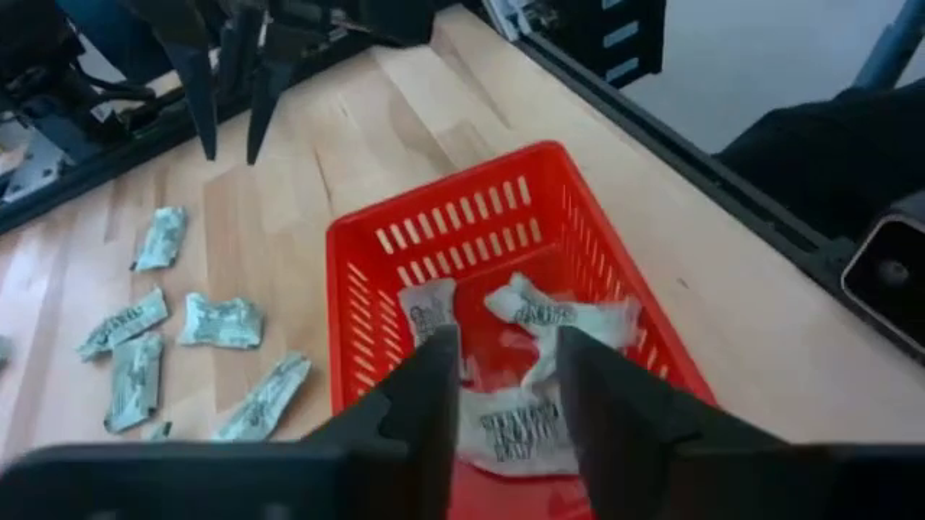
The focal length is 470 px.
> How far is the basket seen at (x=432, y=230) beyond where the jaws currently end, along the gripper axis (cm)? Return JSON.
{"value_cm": 11.9}
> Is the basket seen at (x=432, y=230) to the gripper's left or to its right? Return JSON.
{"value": "left"}
